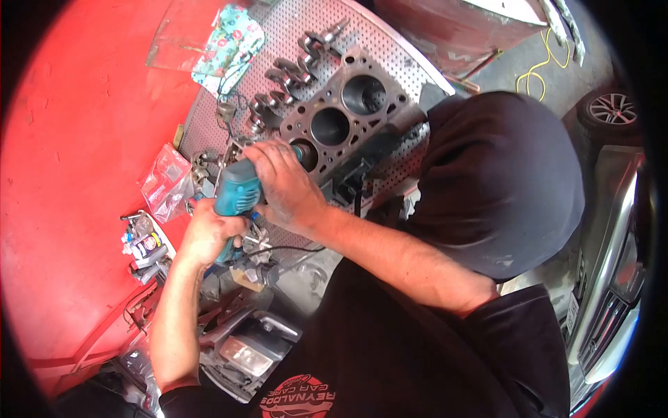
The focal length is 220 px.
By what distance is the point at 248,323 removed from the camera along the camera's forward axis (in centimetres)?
148.8

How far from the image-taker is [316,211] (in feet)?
0.937

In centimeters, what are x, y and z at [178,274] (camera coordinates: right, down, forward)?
(-18.5, 7.3, 21.4)

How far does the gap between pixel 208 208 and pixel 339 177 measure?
0.379m

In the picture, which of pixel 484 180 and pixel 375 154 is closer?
pixel 484 180

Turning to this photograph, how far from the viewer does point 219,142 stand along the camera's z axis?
0.756m

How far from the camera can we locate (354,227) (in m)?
0.271

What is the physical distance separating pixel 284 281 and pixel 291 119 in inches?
88.71

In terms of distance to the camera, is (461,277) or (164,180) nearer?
(461,277)

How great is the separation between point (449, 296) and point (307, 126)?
34.0 cm

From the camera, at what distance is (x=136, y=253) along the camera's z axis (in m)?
0.725

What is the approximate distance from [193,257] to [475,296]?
1.088 ft

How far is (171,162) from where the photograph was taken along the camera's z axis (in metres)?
0.783

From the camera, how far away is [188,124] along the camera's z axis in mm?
747

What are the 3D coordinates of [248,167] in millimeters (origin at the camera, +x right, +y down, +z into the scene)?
(-95, -59, 246)

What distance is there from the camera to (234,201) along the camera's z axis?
0.812 ft

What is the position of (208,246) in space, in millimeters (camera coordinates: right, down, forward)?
(-145, 37, 233)

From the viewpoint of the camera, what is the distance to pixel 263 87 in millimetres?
590

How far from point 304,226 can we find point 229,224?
0.322 ft

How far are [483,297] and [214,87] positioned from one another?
92.8 cm

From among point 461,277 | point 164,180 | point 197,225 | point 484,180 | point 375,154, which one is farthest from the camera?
point 164,180

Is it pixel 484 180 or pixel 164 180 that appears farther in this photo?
pixel 164 180

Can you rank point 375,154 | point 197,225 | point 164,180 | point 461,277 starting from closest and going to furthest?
1. point 461,277
2. point 197,225
3. point 375,154
4. point 164,180
